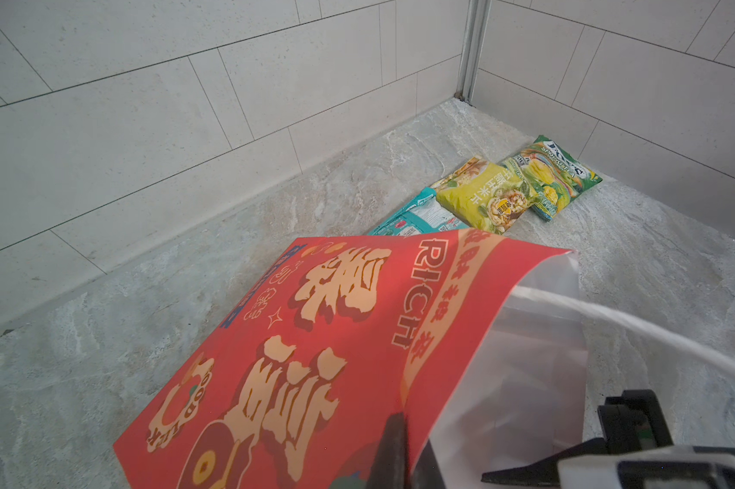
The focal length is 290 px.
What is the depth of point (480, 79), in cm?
73.3
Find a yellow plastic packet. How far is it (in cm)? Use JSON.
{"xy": [487, 193], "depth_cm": 46.3}
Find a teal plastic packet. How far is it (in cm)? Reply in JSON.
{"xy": [423, 217], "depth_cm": 45.2}
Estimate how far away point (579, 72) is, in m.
0.577
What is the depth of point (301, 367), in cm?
15.4
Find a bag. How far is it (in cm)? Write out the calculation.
Pixel: (558, 177)
Edges: (530, 144), (572, 199)
Size in the image = sqrt((572 - 530)**2 + (199 - 144)**2) = 69 px
Real size ~ 13.3 cm
Distance from the camera = focal length * real size / size in the image = 290 * 13.3 / 69 = 55.9 cm
